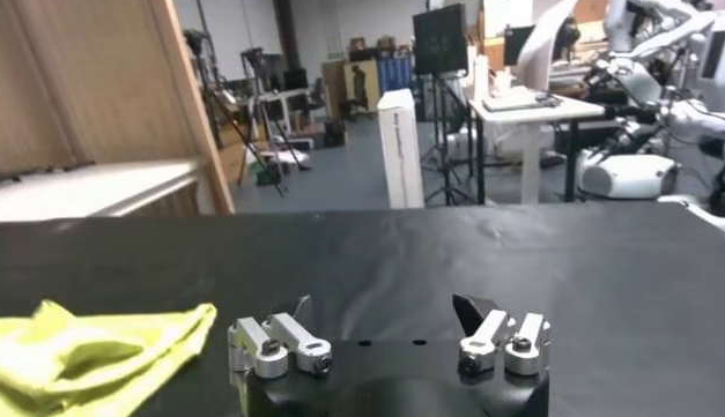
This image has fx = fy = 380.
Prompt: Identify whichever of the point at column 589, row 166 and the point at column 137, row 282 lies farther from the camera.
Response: The point at column 589, row 166 is further.

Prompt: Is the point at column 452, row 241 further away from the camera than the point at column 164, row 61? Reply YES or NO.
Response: NO.

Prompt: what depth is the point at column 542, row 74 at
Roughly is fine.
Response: About 8ft.

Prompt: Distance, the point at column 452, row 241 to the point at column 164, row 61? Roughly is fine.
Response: Roughly 5ft in a straight line.

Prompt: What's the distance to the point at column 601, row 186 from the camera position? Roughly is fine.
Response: The point at column 601, row 186 sits about 8ft away.

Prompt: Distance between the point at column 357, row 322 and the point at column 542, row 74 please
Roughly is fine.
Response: Roughly 8ft.

